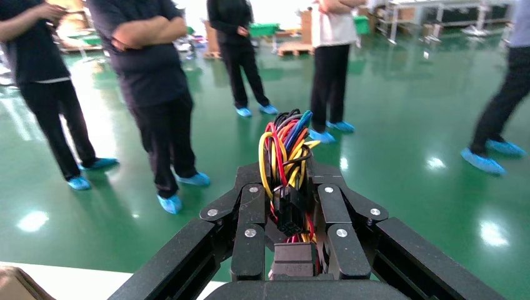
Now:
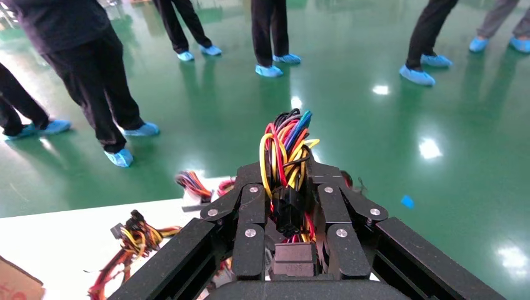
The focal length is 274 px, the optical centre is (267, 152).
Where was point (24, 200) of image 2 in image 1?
[81, 230]
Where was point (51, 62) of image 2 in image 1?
[134, 115]
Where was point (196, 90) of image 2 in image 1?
[249, 146]
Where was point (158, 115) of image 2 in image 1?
[211, 166]
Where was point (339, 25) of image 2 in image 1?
[395, 97]
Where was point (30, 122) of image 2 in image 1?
[102, 156]
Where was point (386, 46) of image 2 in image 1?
[446, 124]
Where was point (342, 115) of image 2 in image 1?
[395, 194]
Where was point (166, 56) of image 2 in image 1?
[227, 110]
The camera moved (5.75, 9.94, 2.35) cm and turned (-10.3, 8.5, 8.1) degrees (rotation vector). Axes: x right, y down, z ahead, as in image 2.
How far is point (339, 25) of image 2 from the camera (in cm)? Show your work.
In image 1: (395, 97)
Lens distortion: small
Without the rotation = (395, 97) rotated by (10.3, -8.5, -8.1) degrees = (342, 33)
Shift in y = 33 - 25 = 8 px, too small to triangulate
Depth ~ 352.8 cm
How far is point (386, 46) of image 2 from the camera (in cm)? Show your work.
In image 1: (446, 124)
Lens distortion: small
Without the rotation = (446, 124) rotated by (10.3, -8.5, -8.1) degrees = (390, 56)
Shift in y = 56 - 46 = 10 px
Pixels from centre = 56 - 152 = -96 px
Depth = (focal length * move down - pixels from centre * move ahead) / shift = (274 * 9.94 - (-96) * 2.35) / 10 = (2723.56 - (-225.6)) / 10 = 2949.16 / 10 = 294.9 cm
